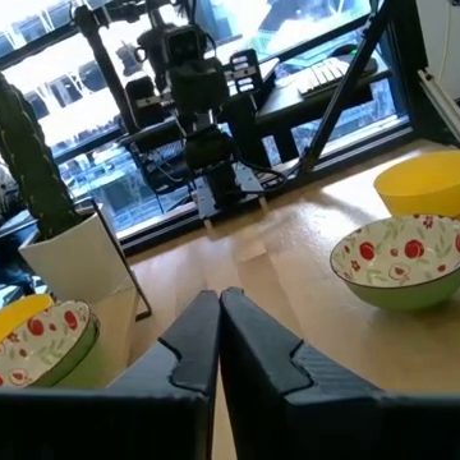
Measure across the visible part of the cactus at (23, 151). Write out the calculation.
Real size ≈ 6.0 cm
Edges: (5, 161), (44, 142)
Size in pixels = sqrt((44 - 5)^2 + (161 - 142)^2) = 43 px
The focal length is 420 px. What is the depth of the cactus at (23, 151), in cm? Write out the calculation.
Distance from the camera = focal length * real size / size in pixels = 420 * 6.0 / 43 = 58.6 cm
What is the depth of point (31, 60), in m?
3.12
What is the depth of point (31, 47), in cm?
308.3
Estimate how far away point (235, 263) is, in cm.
59.7
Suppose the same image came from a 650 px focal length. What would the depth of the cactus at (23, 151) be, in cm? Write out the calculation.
Distance from the camera = focal length * real size / size in pixels = 650 * 6.0 / 43 = 90.7 cm
